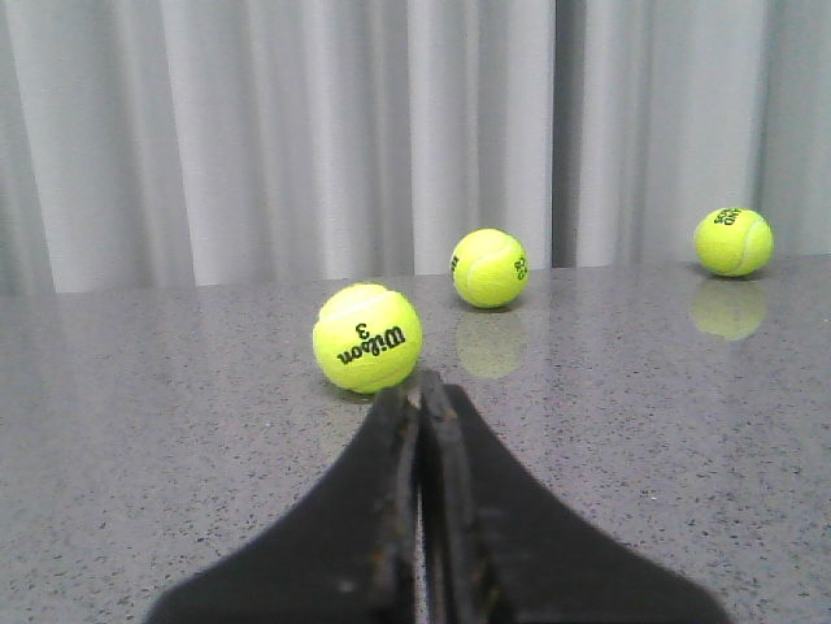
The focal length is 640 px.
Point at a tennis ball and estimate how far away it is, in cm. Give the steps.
Position in the image: (368, 328)
Opposite edges: (350, 389), (384, 287)
Apparent size = sqrt((384 - 350)**2 + (389 - 287)**2) = 108 px
Actual size ~ 6.5 cm
Depth = focal length * actual size / apparent size = 640 * 6.5 / 108 = 38.5 cm
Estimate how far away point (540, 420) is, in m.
0.359
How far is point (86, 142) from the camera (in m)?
0.639
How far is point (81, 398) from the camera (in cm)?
41.8
